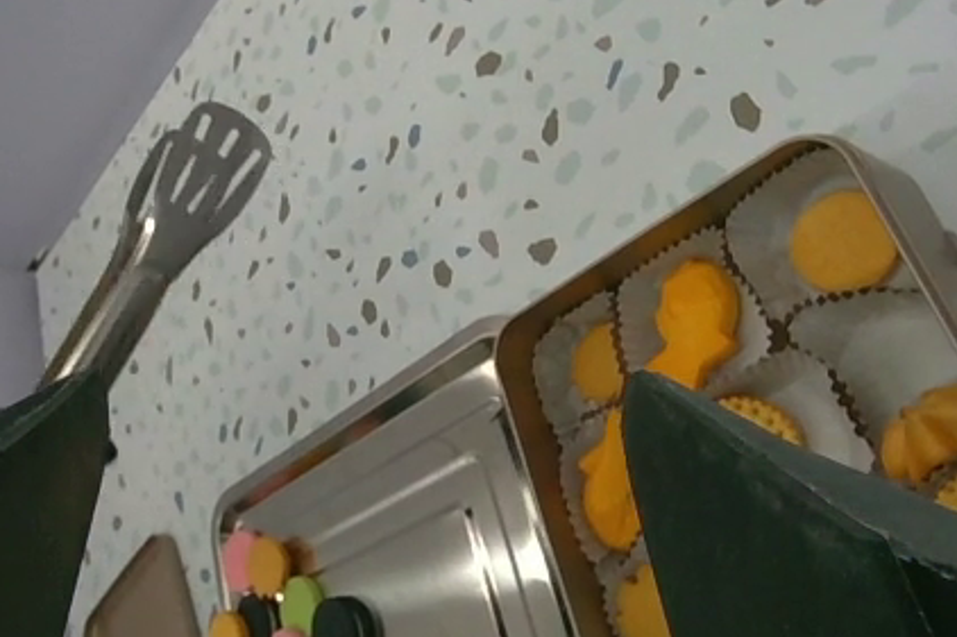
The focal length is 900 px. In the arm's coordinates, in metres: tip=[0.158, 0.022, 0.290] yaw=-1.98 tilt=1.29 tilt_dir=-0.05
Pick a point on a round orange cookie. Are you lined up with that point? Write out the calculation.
Round orange cookie: pixel (844, 252)
Where the gripper would land, going straight down: (922, 449)
Offset right in the picture ≈ -0.027 m
Offset up in the picture ≈ 0.079 m
Picture right, in the arm's axes = (cos(yaw), sin(yaw)) = (cos(-1.98), sin(-1.98)) = (-0.398, -0.917)
Picture up, in the arm's axes = (-sin(yaw), cos(yaw)) = (0.917, -0.398)
Move = offset right · picture right + offset up · picture up = -0.027 · (-0.398, -0.917) + 0.079 · (0.917, -0.398) = (0.083, -0.007) m
Target = tip + move = (0.158, 0.022) + (0.083, -0.007) = (0.241, 0.015) m
Distance to move = √(0.083² + (-0.007)²) = 0.083 m
Lined up (within 0.02 m)? 0.083 ≥ 0.02, so no
